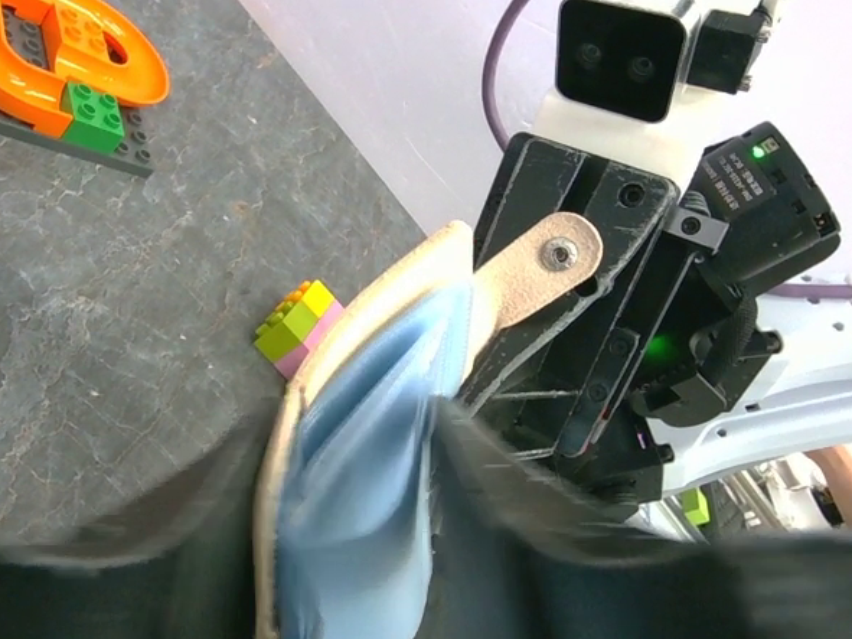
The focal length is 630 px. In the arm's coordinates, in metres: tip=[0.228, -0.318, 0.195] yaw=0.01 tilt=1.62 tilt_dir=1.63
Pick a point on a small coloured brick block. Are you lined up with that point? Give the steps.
Small coloured brick block: at (95, 129)
Going straight down, the gripper lands at: (42, 616)
Offset right in the picture ≈ -0.070 m (measured parallel to the ground, though from here the point appears right of the landing spot)
Offset up in the picture ≈ 0.252 m
Picture right, in the arm's axes = (cos(yaw), sin(yaw)) = (cos(0.01), sin(0.01)) = (1.000, 0.010)
Picture up, in the arm's axes = (-sin(yaw), cos(yaw)) = (-0.010, 1.000)
Move = offset right × picture right + offset up × picture up = -0.070 × (1.000, 0.010) + 0.252 × (-0.010, 1.000) = (-0.073, 0.251) m
Goal = tip + move = (0.228, -0.318) + (-0.073, 0.251) = (0.155, -0.067) m
Distance to move = √((-0.073)² + 0.251²) = 0.261 m
Lined up (within 0.02 m)? 0.261 ≥ 0.02, so no
